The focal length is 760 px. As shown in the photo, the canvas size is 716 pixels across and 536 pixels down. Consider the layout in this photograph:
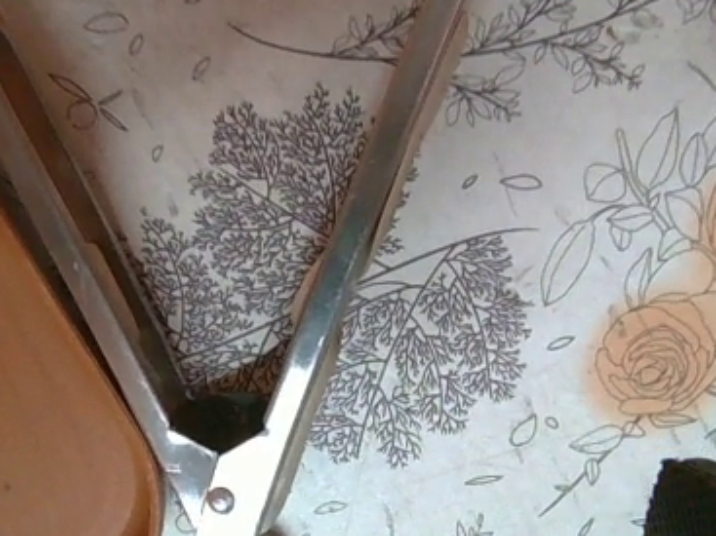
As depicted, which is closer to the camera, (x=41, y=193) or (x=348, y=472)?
(x=41, y=193)

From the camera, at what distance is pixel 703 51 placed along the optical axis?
167 millimetres

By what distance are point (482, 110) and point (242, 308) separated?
0.070 metres

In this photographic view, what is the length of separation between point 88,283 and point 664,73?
0.427 feet

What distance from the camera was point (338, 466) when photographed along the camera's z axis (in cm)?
18.1

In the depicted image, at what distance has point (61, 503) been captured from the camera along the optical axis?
178 millimetres

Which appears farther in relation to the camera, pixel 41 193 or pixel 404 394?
pixel 404 394

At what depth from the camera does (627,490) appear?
0.601 ft

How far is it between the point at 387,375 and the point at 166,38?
9.1 cm

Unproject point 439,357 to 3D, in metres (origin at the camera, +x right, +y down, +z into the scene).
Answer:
(0.018, 0.020, 0.177)

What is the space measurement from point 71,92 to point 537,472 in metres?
0.138

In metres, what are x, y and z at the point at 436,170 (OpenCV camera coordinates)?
(0.017, -0.022, 0.170)

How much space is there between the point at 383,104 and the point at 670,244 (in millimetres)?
71

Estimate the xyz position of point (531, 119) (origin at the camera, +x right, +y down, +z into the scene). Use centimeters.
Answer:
(3.7, -3.2, 16.9)

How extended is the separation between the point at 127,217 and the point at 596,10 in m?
0.112

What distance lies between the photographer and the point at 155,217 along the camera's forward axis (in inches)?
6.72

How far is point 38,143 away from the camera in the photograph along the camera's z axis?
0.500 ft

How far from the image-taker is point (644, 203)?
172 mm

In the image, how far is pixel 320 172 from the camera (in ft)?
0.557

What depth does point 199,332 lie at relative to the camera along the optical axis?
0.575 ft
